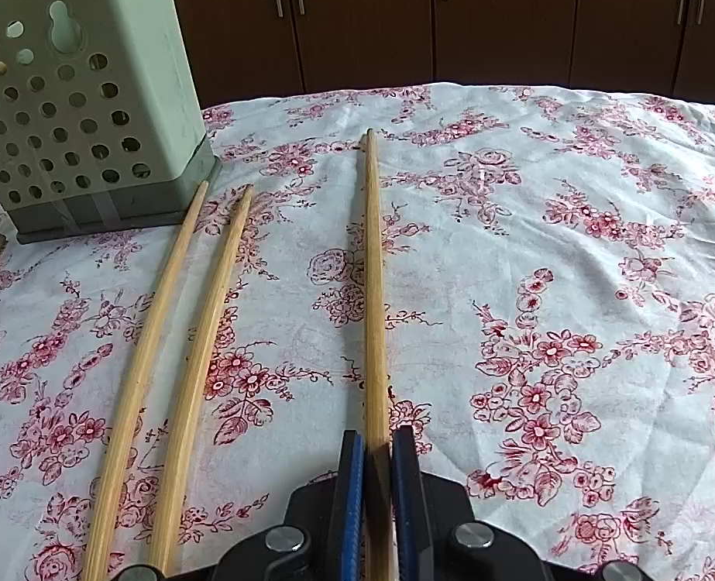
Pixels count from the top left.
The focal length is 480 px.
the point at x=504, y=485 depth (from camera):
0.118 m
which nearer the point at x=235, y=237 or the point at x=405, y=402:
The point at x=405, y=402
depth separation the point at x=475, y=434 to the point at x=580, y=42:
1.039 m
the point at x=13, y=398 distance from lens:
0.154 m
depth of the point at x=610, y=51:
1.171 m
d(the point at x=610, y=51, the point at x=235, y=237):
1.451 m
point-to-point distance the point at x=504, y=485–the point at x=405, y=402:
0.039 m
straight-line distance the point at x=13, y=398 to the point at x=475, y=434:
0.176 m
